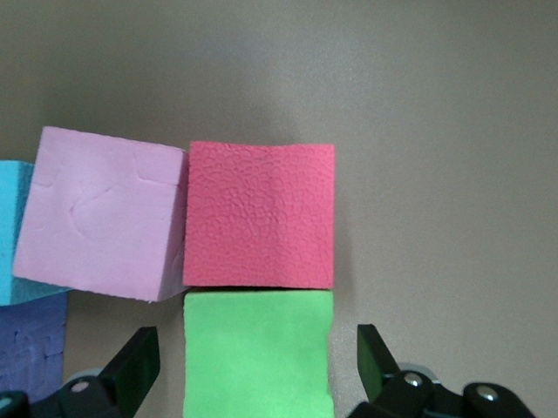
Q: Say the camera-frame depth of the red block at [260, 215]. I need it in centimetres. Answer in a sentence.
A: The camera sees the red block at [260, 215] at a depth of 13.5 cm.
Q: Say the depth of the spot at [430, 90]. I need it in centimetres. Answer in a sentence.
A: The camera sees the spot at [430, 90] at a depth of 20.6 cm.
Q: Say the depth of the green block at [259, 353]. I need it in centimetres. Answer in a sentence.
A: The camera sees the green block at [259, 353] at a depth of 12.7 cm.
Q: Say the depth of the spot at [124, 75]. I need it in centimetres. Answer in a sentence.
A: The camera sees the spot at [124, 75] at a depth of 20.3 cm.
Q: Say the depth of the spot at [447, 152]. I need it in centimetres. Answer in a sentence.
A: The camera sees the spot at [447, 152] at a depth of 20.2 cm.
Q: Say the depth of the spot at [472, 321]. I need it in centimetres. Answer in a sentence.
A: The camera sees the spot at [472, 321] at a depth of 19.2 cm.
